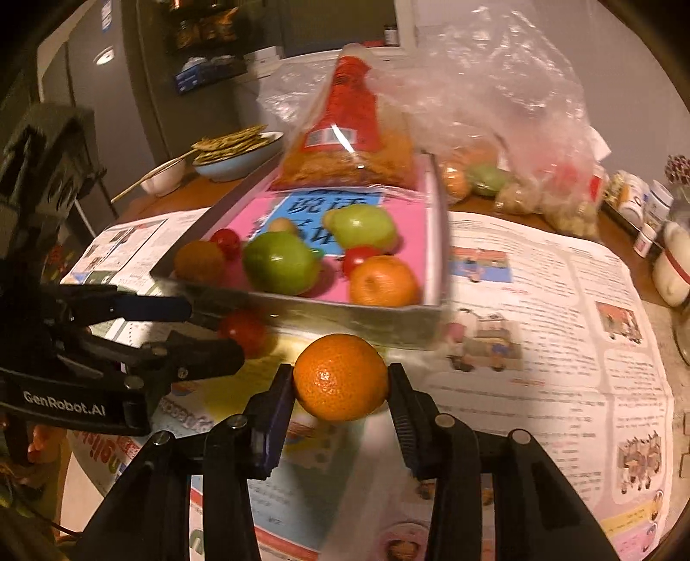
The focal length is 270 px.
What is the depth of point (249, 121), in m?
1.108
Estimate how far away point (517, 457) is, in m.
0.053
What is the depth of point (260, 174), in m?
0.313
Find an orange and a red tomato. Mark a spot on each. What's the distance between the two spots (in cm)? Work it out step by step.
Orange: at (341, 374), depth: about 10.2 cm
Red tomato: at (243, 326), depth: about 14.9 cm
Gap across the image: about 6.0 cm
Depth gap = 14.9 - 10.2 = 4.7 cm
Distance = sqrt(gap across the image^2 + depth gap^2) = sqrt(6.0^2 + 4.7^2) = 7.6 cm
